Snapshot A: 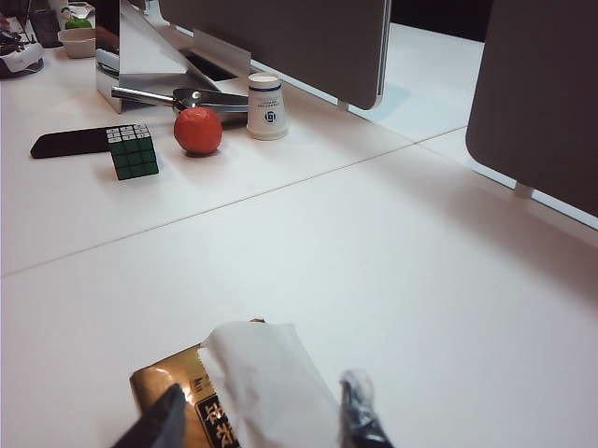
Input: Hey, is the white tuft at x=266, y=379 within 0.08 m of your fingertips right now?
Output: No
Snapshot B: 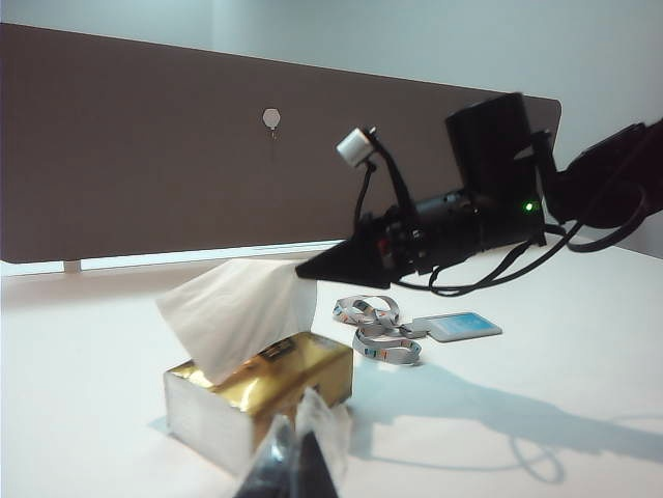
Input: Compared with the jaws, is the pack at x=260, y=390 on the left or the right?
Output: Left
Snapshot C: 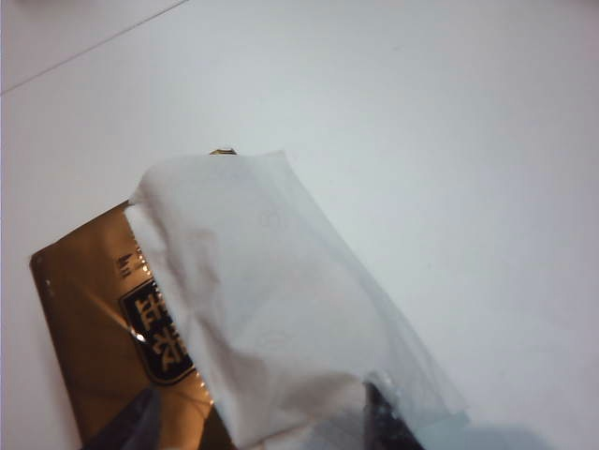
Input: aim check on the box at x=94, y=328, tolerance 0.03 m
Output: No
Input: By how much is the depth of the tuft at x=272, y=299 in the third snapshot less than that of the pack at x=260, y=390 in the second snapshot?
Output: 0.212 m
